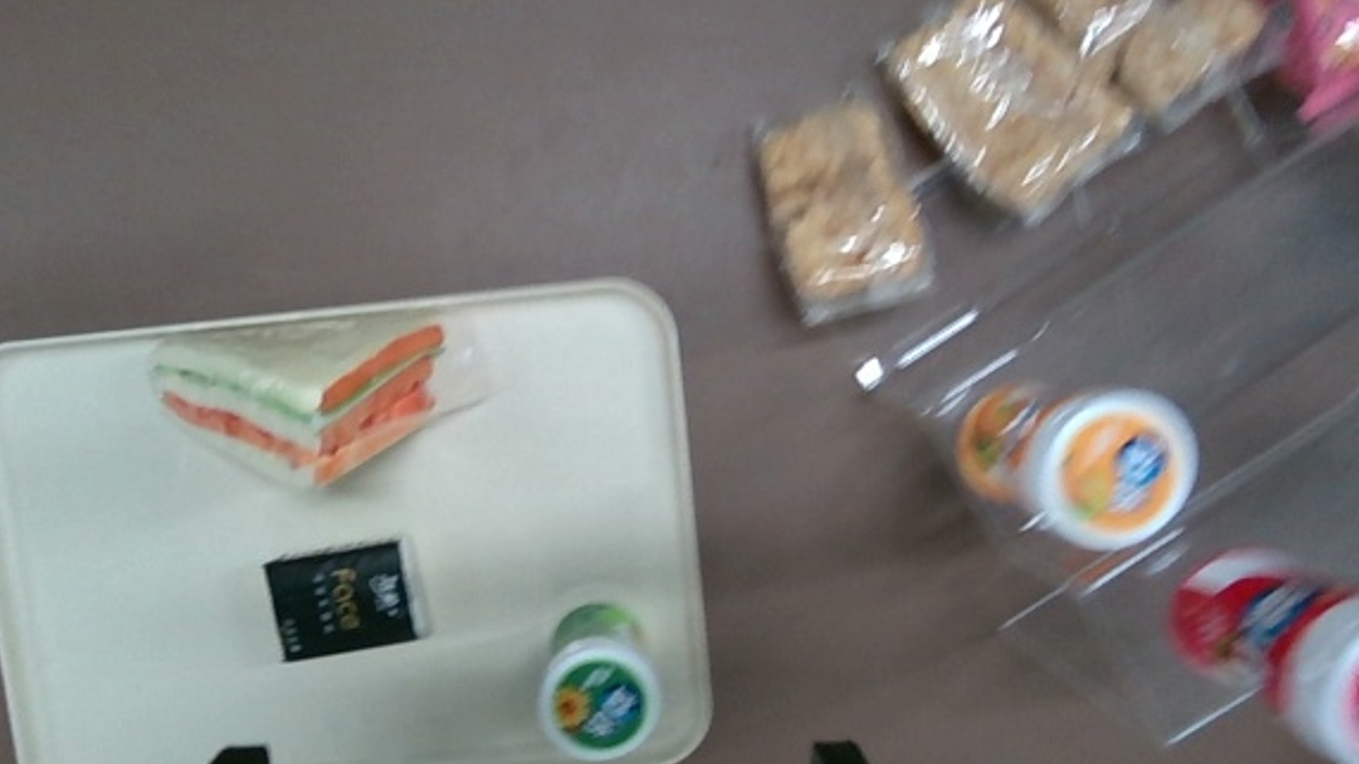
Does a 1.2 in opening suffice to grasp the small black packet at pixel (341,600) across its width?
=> no
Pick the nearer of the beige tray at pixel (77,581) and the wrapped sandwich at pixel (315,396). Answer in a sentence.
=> Of the beige tray at pixel (77,581) and the wrapped sandwich at pixel (315,396), the one in front from the camera's view is the wrapped sandwich.
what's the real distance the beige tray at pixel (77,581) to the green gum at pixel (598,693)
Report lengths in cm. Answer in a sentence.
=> The direct distance between the beige tray at pixel (77,581) and the green gum at pixel (598,693) works out to 30.3 cm.
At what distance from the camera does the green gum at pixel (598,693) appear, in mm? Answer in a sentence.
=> Seen from the camera, the green gum at pixel (598,693) lies at a depth of 417 mm.
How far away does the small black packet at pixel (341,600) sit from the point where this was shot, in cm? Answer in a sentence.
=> From the lens, the small black packet at pixel (341,600) is about 47.5 cm away.
